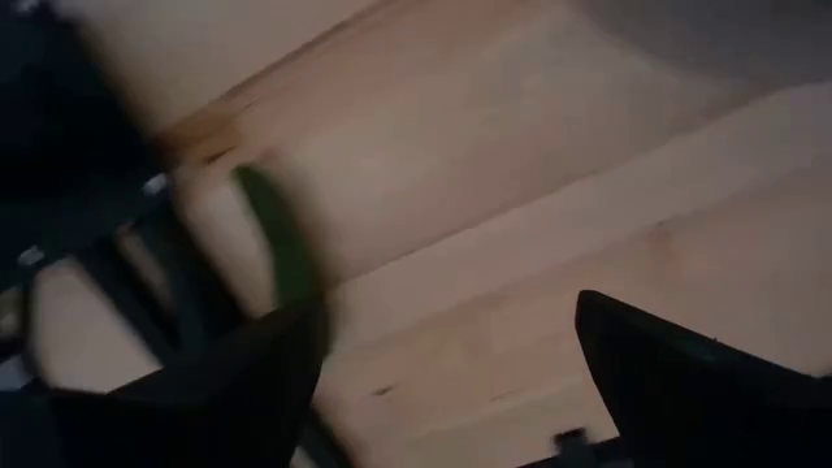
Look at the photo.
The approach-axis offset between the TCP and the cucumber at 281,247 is 6.1 in.
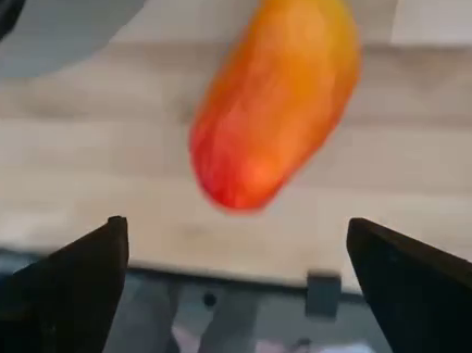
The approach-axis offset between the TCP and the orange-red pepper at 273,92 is 1.7 in.
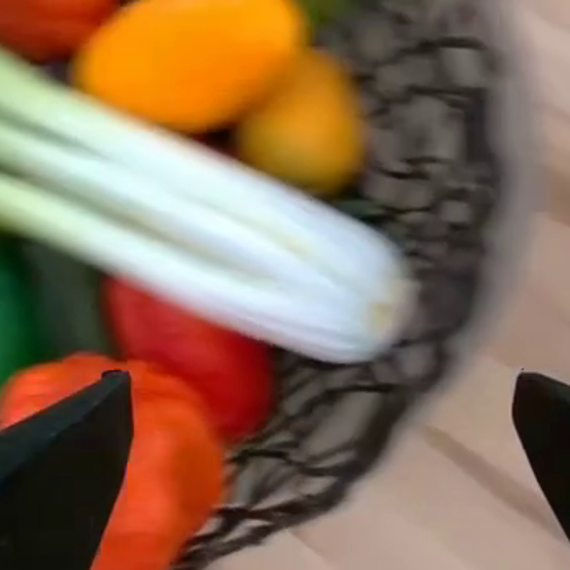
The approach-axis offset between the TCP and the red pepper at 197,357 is 3.8 in.
